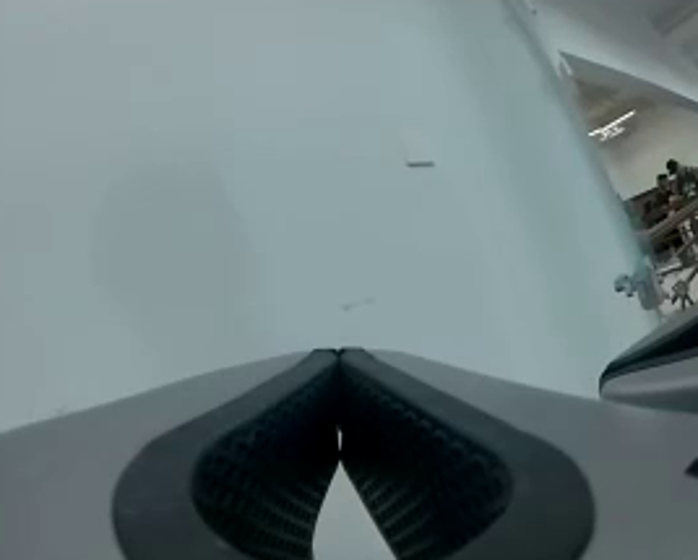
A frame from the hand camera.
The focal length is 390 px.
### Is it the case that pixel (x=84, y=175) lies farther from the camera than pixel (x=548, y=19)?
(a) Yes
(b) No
b

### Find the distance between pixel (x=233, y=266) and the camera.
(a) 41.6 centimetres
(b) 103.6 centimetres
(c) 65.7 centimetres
c

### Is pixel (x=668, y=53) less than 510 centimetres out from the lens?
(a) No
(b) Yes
b

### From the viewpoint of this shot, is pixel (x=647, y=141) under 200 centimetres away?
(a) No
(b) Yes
a

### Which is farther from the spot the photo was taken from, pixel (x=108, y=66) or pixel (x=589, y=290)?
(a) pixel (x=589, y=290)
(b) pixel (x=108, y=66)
a

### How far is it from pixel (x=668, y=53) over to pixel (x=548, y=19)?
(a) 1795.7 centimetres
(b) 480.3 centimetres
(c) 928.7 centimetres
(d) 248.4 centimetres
d

